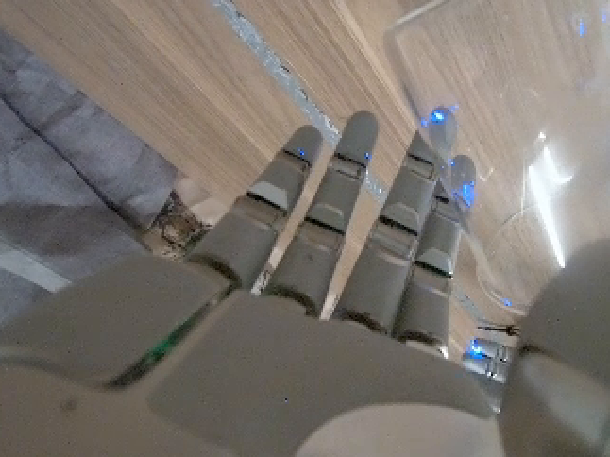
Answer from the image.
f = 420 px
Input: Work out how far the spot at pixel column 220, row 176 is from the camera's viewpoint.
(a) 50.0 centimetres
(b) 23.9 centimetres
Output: a
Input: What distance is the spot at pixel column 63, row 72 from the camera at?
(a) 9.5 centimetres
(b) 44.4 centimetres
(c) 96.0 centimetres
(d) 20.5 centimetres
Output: b
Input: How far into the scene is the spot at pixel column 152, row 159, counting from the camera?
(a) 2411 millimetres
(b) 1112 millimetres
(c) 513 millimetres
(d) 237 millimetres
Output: c
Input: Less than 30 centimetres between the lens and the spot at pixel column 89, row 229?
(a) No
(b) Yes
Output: a
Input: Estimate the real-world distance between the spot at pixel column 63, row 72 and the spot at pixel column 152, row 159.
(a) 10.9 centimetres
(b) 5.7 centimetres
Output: a
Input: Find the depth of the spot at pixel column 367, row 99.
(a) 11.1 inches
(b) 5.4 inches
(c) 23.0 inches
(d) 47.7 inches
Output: a
